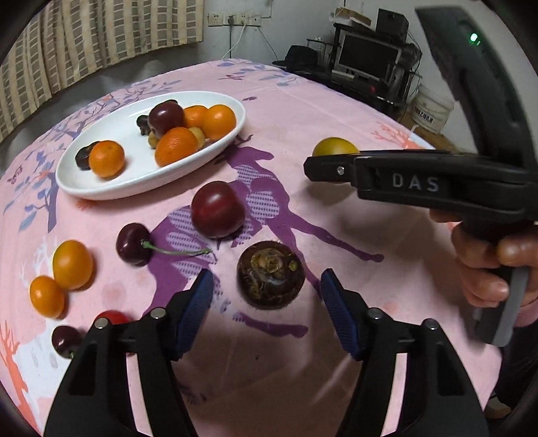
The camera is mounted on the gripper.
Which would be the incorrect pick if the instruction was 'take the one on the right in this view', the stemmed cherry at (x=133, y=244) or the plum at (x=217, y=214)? the stemmed cherry
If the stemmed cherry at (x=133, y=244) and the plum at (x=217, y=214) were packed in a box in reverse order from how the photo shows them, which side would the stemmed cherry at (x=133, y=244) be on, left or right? right
